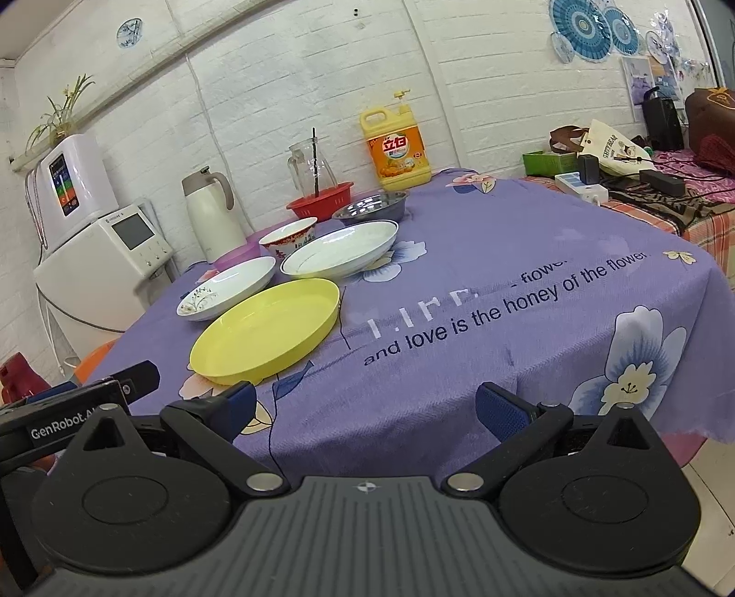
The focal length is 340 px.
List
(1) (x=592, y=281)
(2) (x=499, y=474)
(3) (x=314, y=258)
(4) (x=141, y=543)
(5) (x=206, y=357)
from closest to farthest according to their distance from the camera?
(4) (x=141, y=543)
(2) (x=499, y=474)
(1) (x=592, y=281)
(5) (x=206, y=357)
(3) (x=314, y=258)

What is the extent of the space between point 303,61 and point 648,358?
1.014m

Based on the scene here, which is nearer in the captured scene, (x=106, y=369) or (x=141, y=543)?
(x=141, y=543)

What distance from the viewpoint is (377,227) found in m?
0.510

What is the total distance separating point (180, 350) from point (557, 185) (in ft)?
2.836

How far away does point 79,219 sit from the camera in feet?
2.245

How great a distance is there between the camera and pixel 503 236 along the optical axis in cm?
38.7

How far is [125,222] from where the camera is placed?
0.781 metres

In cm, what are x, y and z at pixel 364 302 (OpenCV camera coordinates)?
(-0.5, 0.3, 35.2)

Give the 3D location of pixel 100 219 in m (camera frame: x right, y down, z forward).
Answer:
(-0.719, -0.215, 0.689)

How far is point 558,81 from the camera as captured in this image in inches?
33.04

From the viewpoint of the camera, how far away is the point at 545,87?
2.791ft

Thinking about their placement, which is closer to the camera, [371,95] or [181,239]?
[371,95]

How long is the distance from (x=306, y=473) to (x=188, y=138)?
1.004 metres

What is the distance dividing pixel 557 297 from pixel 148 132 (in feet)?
3.700

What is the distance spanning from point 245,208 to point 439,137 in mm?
611

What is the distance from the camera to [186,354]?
0.390 m

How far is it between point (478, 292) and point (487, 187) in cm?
38.6

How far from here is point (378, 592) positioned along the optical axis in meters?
0.032

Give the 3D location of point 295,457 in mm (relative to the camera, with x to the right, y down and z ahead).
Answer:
(-47, 101, 200)

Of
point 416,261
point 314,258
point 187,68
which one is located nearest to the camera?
point 416,261

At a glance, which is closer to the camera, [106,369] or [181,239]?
[106,369]

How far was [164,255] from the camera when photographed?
89.1 centimetres
